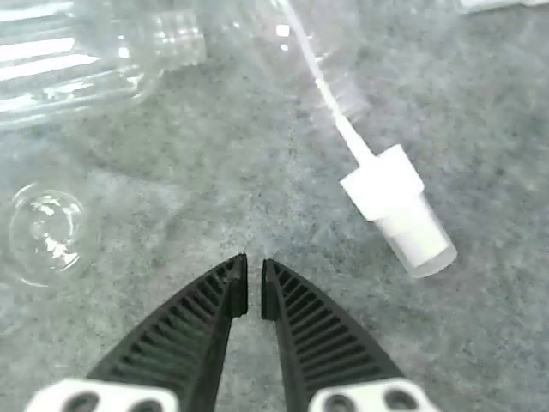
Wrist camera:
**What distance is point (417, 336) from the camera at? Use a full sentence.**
The range from the camera to point (417, 336) is 13.7 cm.

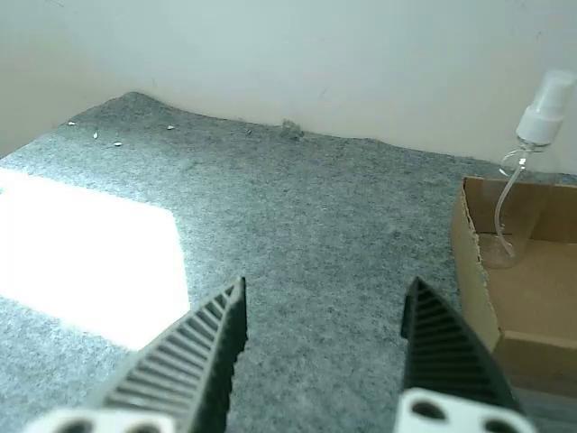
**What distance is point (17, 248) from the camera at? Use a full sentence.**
The range from the camera to point (17, 248) is 40.5 cm.

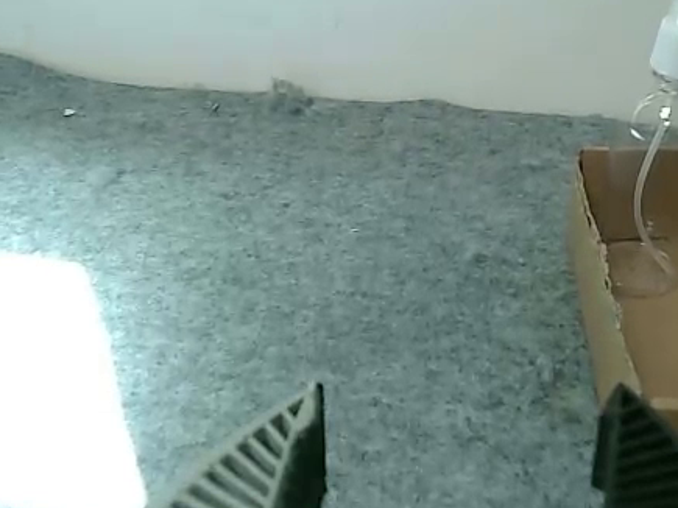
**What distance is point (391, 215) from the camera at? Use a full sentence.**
The range from the camera to point (391, 215) is 46.8 cm.

